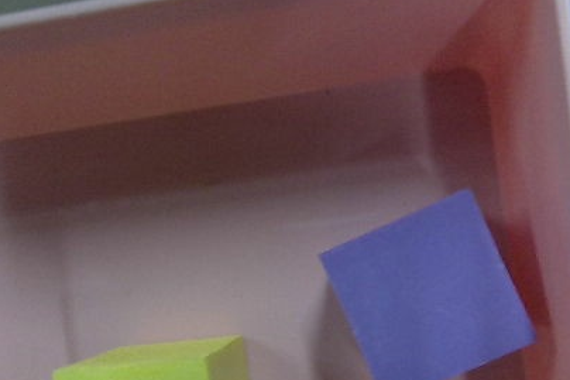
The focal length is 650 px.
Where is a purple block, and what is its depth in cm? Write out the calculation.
Location: (432, 304)
Endpoints: (352, 331), (503, 263)
Span in the image = √((503 − 352)² + (331 − 263)²) = 166 px
Physical span ≈ 6.0 cm
Distance = focal length × physical span / span in the image = 650 × 6.0 / 166 = 23.5 cm
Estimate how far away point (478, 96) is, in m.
0.29
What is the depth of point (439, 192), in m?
0.30
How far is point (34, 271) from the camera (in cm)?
31.6
